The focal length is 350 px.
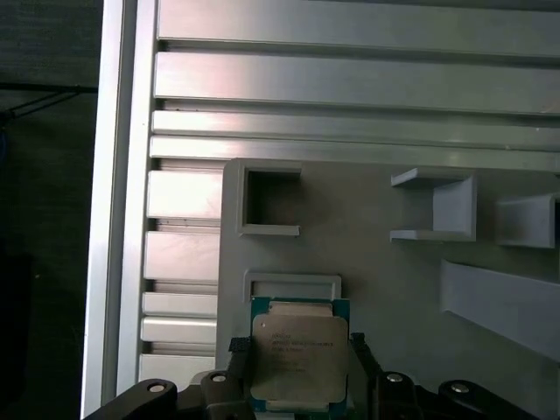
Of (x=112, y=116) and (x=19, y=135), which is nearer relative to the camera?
(x=112, y=116)

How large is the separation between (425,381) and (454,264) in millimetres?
77

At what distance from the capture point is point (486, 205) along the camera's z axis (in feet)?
0.728

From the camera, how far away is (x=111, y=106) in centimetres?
22.8

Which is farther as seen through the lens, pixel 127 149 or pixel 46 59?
pixel 46 59

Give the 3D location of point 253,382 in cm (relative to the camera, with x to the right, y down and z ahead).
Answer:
(-1.1, 7.3, 15.0)

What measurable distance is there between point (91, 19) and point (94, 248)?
1.218 m

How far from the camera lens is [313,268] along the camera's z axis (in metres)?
0.219

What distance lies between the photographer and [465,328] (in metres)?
0.219

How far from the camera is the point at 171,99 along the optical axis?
0.760 feet

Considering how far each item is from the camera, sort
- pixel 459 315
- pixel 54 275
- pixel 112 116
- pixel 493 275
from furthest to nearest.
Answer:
pixel 54 275, pixel 112 116, pixel 459 315, pixel 493 275

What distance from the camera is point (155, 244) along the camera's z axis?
0.743 feet

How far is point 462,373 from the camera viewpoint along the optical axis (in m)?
0.218

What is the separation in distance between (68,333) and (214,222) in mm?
1097

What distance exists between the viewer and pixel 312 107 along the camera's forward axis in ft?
0.759

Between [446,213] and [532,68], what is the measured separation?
4.93 inches

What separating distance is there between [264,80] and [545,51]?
0.625 ft

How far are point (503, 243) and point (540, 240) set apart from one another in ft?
0.097

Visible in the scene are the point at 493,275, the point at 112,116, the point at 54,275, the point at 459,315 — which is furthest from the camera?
the point at 54,275

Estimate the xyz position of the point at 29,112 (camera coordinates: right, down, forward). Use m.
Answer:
(-0.729, -0.296, 1.004)

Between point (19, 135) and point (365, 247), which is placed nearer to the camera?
point (365, 247)

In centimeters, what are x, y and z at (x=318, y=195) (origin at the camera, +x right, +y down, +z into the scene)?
(2.5, -1.1, 22.1)

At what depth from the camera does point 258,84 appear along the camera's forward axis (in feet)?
0.756
